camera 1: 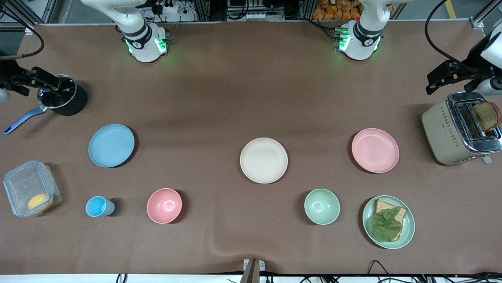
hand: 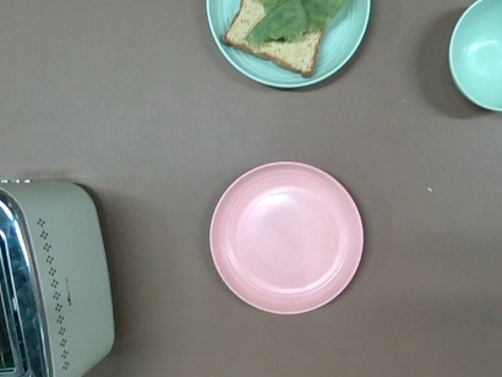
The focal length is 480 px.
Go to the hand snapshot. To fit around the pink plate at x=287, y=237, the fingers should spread 20.2 centimeters.
